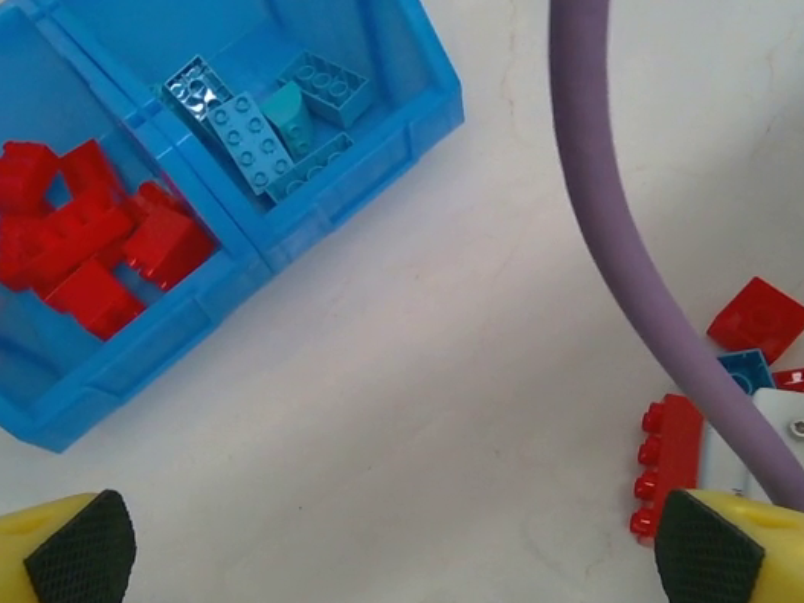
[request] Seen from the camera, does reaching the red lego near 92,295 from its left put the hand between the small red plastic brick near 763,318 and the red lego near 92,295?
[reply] No
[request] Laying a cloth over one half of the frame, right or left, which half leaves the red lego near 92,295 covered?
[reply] Left
